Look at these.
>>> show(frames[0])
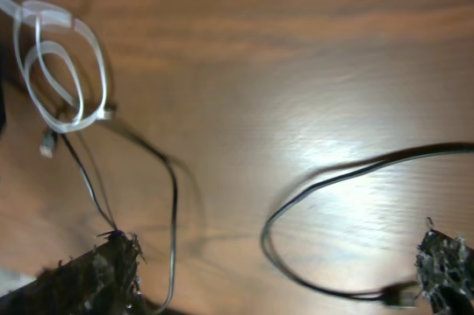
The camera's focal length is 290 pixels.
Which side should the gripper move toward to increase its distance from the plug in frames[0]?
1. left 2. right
1.

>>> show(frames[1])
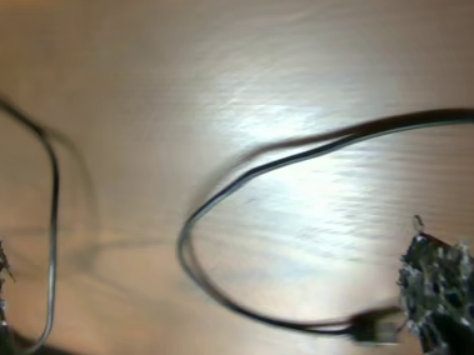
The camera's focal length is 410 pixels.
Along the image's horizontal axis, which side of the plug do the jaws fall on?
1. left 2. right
1.

